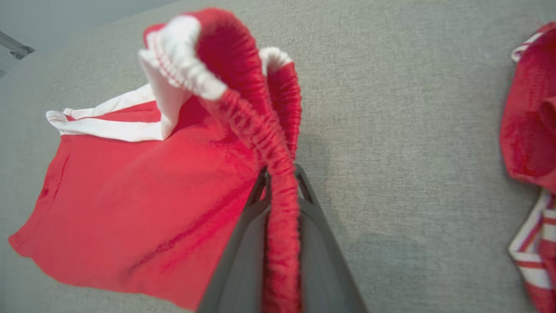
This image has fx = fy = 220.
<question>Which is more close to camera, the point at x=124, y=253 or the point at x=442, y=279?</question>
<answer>point at x=442, y=279</answer>
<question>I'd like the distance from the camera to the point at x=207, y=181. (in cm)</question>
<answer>15.9</answer>
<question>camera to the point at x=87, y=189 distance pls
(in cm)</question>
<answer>20.6</answer>
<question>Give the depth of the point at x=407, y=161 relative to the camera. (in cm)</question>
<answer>14.6</answer>
